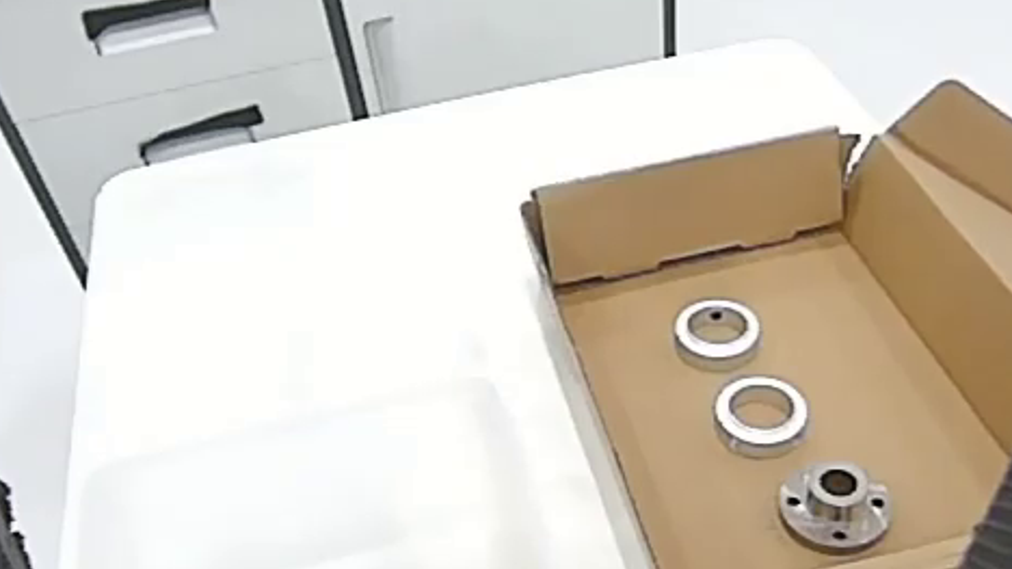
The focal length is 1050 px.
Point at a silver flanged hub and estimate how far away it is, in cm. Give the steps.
Location: (835, 509)
Opposite edges: (779, 506), (889, 506)
Size in pixels = 889 - 779 = 110 px
True size ≈ 5.6 cm
Depth = focal length * true size / size in pixels = 1050 * 5.6 / 110 = 53.5 cm
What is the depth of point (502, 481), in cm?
57.1
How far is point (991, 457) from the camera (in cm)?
54.9
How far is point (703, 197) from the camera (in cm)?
66.8
